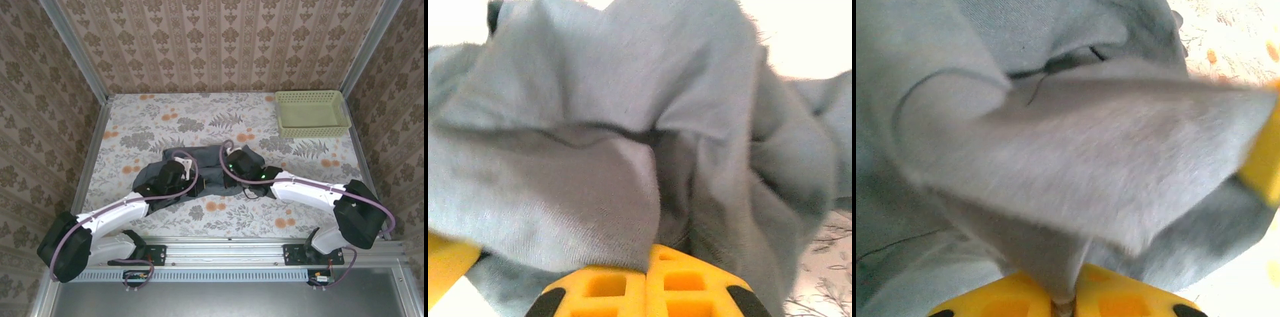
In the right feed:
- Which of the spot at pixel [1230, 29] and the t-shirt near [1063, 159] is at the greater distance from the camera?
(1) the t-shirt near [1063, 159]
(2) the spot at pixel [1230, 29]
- (2) the spot at pixel [1230, 29]
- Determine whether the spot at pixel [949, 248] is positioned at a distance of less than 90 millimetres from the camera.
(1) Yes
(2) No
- (2) No
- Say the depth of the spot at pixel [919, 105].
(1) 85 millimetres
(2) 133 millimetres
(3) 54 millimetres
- (1) 85 millimetres
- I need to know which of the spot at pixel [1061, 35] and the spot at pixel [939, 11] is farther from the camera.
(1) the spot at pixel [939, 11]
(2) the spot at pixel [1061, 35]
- (2) the spot at pixel [1061, 35]
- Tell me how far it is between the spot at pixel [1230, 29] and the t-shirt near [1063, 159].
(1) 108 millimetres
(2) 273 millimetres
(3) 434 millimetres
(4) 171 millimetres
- (3) 434 millimetres
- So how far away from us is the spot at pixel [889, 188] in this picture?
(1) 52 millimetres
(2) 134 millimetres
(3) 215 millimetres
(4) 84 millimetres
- (2) 134 millimetres
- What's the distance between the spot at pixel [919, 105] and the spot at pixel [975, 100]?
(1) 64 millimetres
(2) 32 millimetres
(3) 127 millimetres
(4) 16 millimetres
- (4) 16 millimetres
